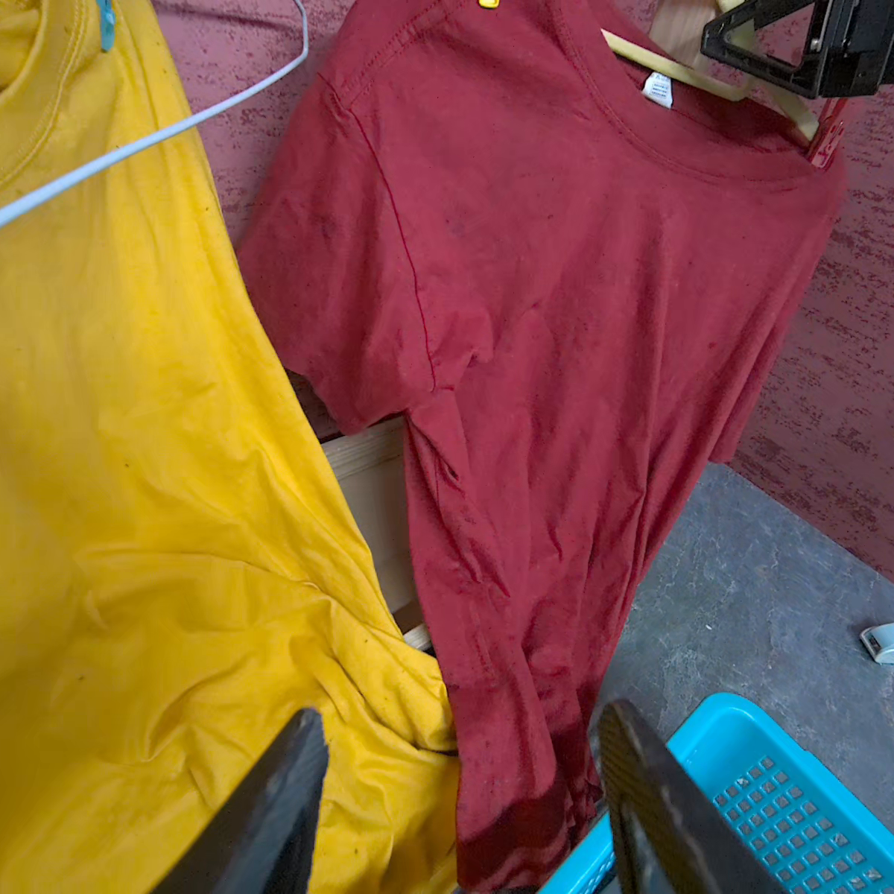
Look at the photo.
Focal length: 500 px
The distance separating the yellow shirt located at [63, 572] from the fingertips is 229 mm.
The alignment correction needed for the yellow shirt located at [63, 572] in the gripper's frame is 184 mm left and 66 mm down.
